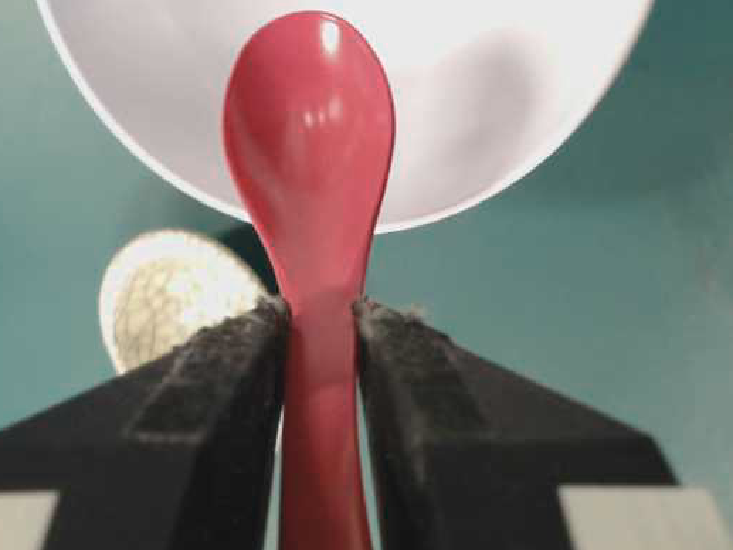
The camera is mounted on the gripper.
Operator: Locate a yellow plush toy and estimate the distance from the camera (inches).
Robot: no yellow plush toy in this image
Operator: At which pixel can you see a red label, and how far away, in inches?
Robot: can't see any red label
